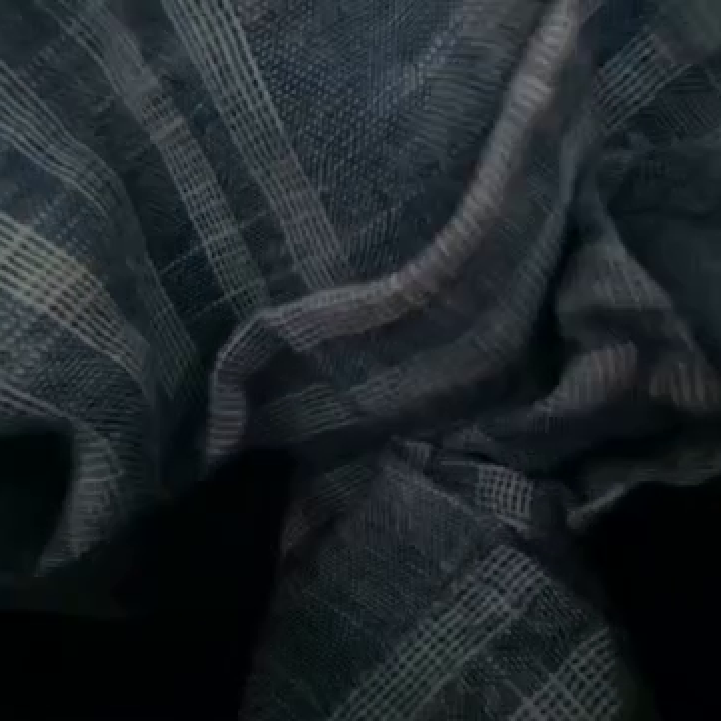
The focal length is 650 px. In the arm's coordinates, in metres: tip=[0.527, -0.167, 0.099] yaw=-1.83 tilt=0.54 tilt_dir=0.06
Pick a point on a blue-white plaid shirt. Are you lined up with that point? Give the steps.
Blue-white plaid shirt: pixel (387, 301)
Spot straight below the gripper: (431, 473)
Gap right in the picture ≈ -0.003 m
Gap up in the picture ≈ 0.023 m
Picture right, in the arm's axes = (cos(yaw), sin(yaw)) = (cos(-1.83), sin(-1.83)) = (-0.256, -0.967)
Picture up, in the arm's axes = (-sin(yaw), cos(yaw)) = (0.967, -0.256)
Move = gap right × picture right + gap up × picture up = -0.003 × (-0.256, -0.967) + 0.023 × (0.967, -0.256) = (0.023, -0.003) m
Target = tip + move = (0.527, -0.167) + (0.023, -0.003) = (0.550, -0.170) m
Distance to move = √(0.023² + (-0.003)²) = 0.023 m
Lined up (within 0.02 m)? 0.023 ≥ 0.02, so no
